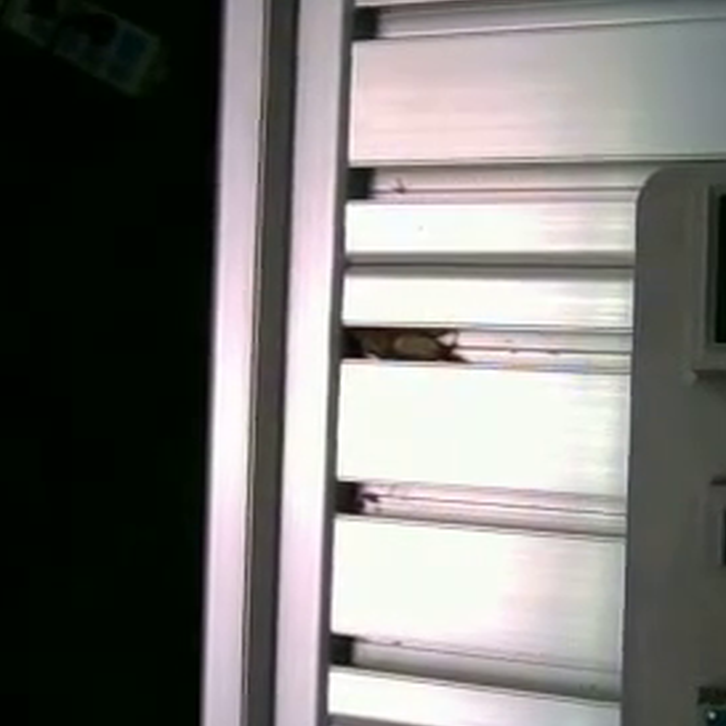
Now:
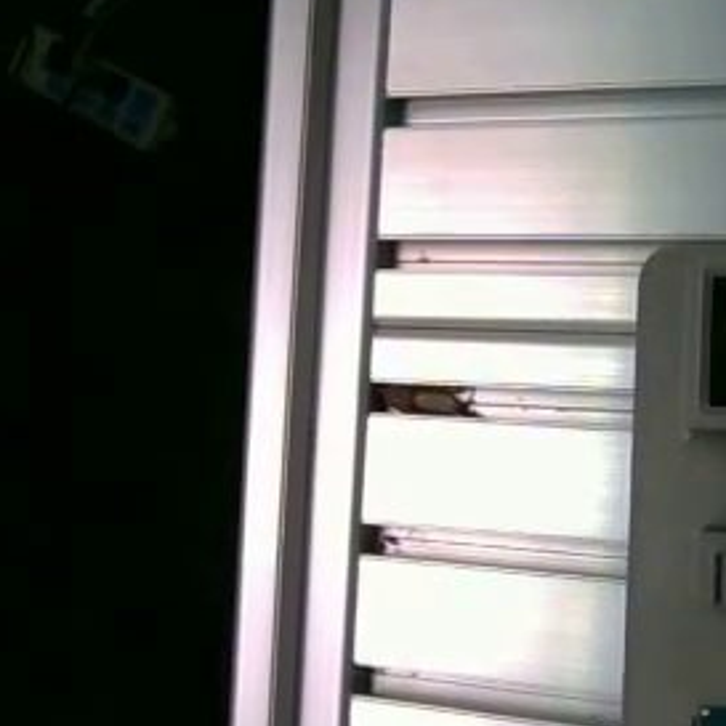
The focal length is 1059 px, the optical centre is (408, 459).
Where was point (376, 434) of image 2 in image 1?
[351, 382]
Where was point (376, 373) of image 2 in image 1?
[350, 315]
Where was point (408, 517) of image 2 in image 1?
[388, 473]
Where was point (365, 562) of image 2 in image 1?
[342, 522]
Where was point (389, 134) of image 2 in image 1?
[359, 48]
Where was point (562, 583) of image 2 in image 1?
[554, 543]
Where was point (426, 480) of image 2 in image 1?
[407, 431]
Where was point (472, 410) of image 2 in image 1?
[455, 355]
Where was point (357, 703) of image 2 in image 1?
[336, 675]
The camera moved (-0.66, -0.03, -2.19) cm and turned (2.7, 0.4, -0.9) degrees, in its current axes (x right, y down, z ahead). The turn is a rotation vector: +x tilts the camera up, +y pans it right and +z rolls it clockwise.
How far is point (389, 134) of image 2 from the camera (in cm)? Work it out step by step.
Same point in image 1: (359, 48)
Lens distortion: small
With the camera's turn undone = (359, 48) rotated by (-2.7, -0.4, 0.9) degrees = (358, 104)
Shift in x = 358 - 389 = -31 px
Pixels from centre = 358 - 408 = -50 px
Depth = (focal length * move right - pixels from centre * move ahead) / shift = (1059 * (-0.66) - (-50) * (-2.19)) / (-31) = (-698.94 - 109.5) / (-31) = -808.44 / (-31) = 26.1 cm
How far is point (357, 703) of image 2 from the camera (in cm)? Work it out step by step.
Same point in image 1: (336, 675)
Lens distortion: small
With the camera's turn undone = (336, 675) rotated by (-2.7, -0.4, 0.9) degrees = (324, 726)
Shift in x = 324 - 357 = -33 px
Pixels from centre = 324 - 408 = -84 px
Depth = (focal length * move right - pixels from centre * move ahead) / shift = (1059 * (-0.66) - (-84) * (-2.19)) / (-33) = (-698.94 - 183.96) / (-33) = -882.9 / (-33) = 26.8 cm
